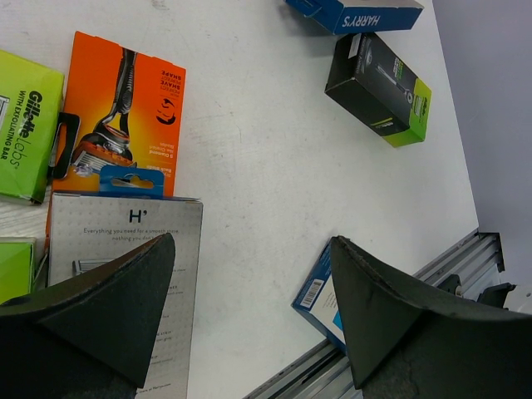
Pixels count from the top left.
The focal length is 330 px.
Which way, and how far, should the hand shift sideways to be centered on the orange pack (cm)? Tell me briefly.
12.4cm to the left.
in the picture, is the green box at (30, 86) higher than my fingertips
Yes.
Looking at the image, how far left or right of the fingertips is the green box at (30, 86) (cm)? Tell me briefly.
Probably 16.3cm to the left.
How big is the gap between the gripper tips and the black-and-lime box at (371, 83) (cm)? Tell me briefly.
About 38.7cm.
